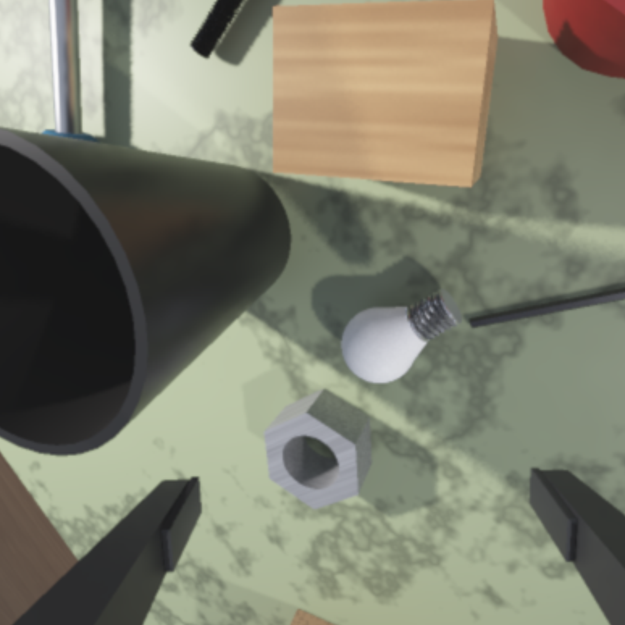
- How far does point (351,180) lie from the point of view of this shot in cm? Roughly is fine. Say it as you would aloud.
- seventeen centimetres
- Give me the depth of the cup near (54,283). Use cm. Roughly is fine. Say it as you would aloud.
- sixteen centimetres
- For this image, determine the depth of point (243,449). Use cm. Roughly is fine. Say it as you would aloud.
- twenty-three centimetres
